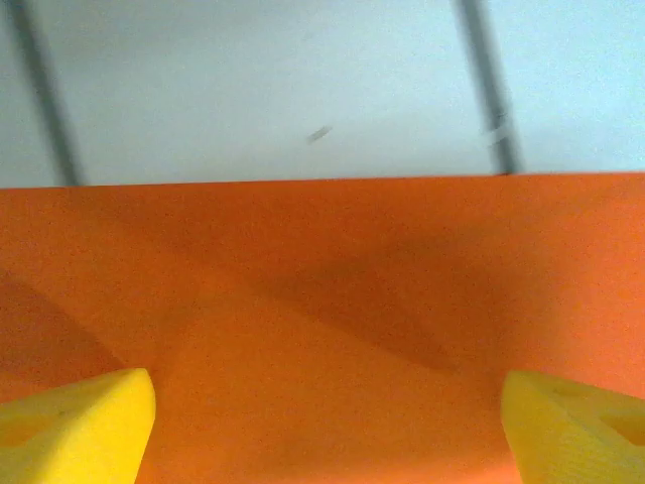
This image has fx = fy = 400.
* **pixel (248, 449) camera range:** 0.097 metres.
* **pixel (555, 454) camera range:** 0.074 metres.
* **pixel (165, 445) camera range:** 0.097 metres.
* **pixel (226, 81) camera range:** 0.092 metres.
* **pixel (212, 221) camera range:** 0.094 metres.
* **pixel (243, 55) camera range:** 0.092 metres.
